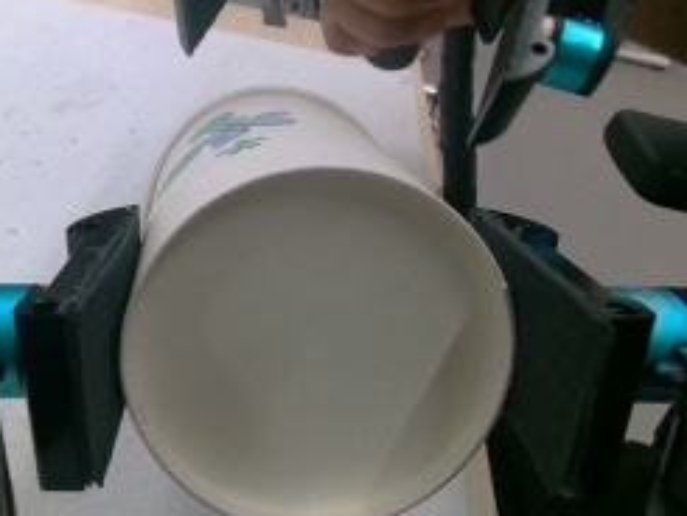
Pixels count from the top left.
measured depth of the paper cup @ (315, 332) - 8cm
the point at (51, 248) depth from viewpoint - 25cm
d(the point at (51, 248), the paper cup @ (315, 332)) - 21cm
the point at (576, 150) minus the point at (360, 85) depth - 139cm
the point at (371, 225) depth - 8cm
